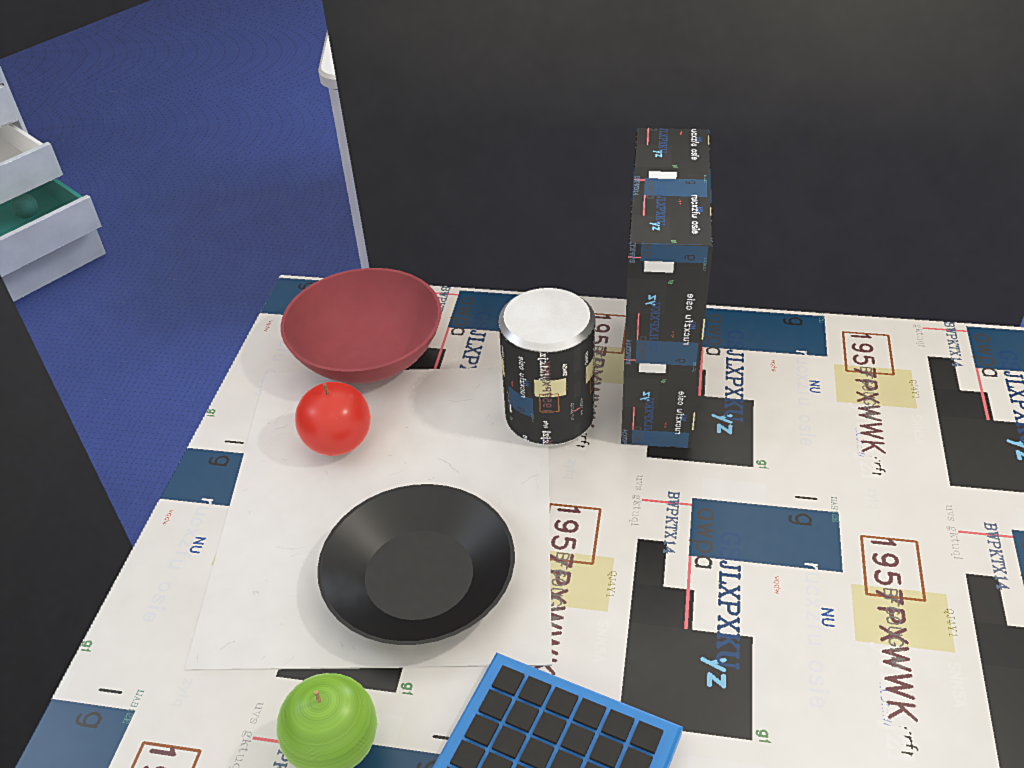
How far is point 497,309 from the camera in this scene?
3.180 feet

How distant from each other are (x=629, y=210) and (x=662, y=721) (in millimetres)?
713

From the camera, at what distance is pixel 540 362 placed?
30.33 inches

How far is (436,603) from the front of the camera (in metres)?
0.73

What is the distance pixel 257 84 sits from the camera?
2.77 metres

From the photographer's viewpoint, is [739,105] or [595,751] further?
[739,105]

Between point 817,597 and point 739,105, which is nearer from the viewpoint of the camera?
point 817,597

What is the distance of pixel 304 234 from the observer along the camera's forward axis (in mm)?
2247

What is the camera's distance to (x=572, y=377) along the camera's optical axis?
78.7 centimetres

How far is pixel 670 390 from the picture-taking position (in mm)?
788

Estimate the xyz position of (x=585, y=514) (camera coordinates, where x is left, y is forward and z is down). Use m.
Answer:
(-0.056, 0.786, 0.100)

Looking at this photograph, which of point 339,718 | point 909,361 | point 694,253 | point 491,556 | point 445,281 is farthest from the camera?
point 445,281

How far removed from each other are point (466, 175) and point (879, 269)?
1.645ft

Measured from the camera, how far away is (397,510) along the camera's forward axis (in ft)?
2.55

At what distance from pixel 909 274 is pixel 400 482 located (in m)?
0.72

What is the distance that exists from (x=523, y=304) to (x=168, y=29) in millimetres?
2660

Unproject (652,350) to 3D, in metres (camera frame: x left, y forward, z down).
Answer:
(-0.104, 0.763, -0.025)
